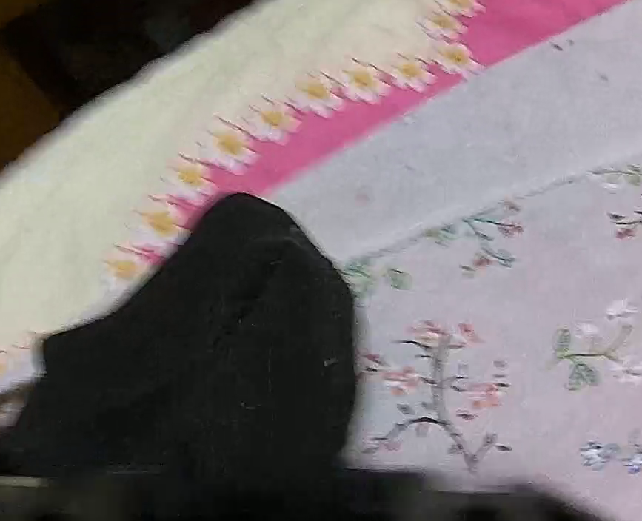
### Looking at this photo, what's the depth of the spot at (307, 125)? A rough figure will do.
31cm

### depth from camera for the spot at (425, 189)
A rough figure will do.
27cm

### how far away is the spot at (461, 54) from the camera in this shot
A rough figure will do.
32cm

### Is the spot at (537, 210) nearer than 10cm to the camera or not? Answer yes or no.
no

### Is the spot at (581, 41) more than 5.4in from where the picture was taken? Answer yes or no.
yes

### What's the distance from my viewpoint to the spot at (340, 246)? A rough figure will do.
27cm

